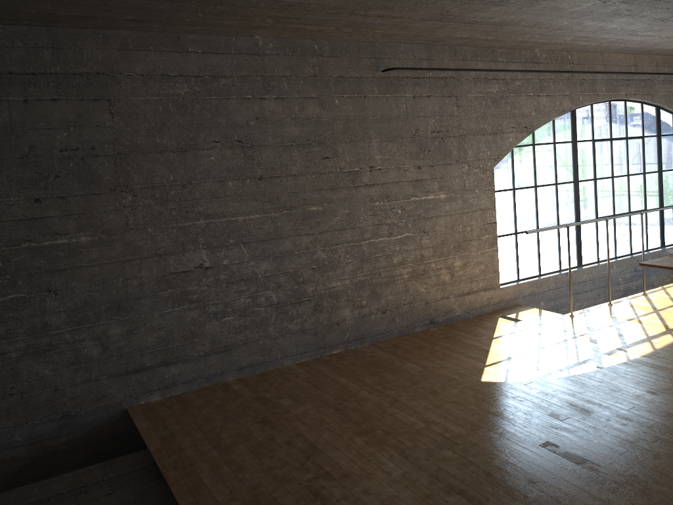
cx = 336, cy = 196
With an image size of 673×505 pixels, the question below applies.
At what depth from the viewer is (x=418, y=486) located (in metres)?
2.74

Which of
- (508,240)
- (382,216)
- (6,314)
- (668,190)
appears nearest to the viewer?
(6,314)

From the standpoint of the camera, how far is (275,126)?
441 centimetres

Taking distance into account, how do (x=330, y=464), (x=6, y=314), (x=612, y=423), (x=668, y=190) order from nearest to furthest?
(x=330, y=464)
(x=612, y=423)
(x=6, y=314)
(x=668, y=190)

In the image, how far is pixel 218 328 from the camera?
4.22 metres

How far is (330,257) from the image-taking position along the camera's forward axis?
184 inches

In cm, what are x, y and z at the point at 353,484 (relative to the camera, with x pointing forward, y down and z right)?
(279, 139, 8)

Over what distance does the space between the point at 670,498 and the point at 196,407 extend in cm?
272

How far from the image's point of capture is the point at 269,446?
324cm

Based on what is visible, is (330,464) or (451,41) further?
(451,41)

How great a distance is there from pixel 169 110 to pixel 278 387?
6.82 ft

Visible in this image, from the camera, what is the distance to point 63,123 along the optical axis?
3.68 meters

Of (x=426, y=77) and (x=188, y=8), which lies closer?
(x=188, y=8)

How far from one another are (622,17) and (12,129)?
4452mm

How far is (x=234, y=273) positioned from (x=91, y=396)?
4.01 ft

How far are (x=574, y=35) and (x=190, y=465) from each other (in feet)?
15.1

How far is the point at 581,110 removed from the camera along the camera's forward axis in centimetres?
3598

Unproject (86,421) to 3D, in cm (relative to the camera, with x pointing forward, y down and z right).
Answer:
(378, 147, -163)

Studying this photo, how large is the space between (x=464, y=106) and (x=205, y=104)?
244 cm

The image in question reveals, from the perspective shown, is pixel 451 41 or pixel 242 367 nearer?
pixel 242 367

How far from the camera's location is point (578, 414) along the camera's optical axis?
3.35 m

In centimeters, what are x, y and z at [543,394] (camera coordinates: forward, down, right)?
(366, 125, 131)

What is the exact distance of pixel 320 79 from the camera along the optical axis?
460 cm
